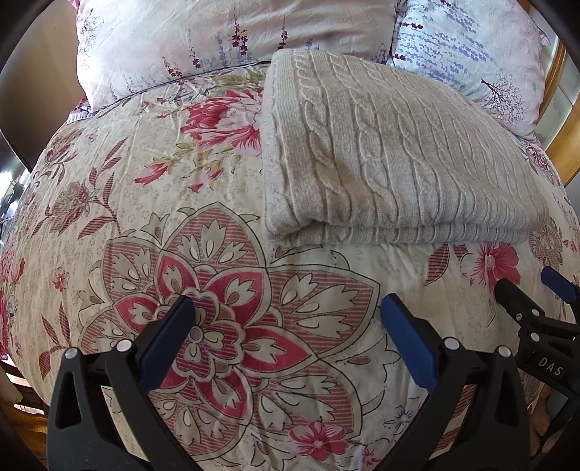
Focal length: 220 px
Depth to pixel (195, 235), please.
12.5 cm
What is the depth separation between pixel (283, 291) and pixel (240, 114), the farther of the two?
7.1 cm
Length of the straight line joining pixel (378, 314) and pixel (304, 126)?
10.6 cm
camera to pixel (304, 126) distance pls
10.8 cm
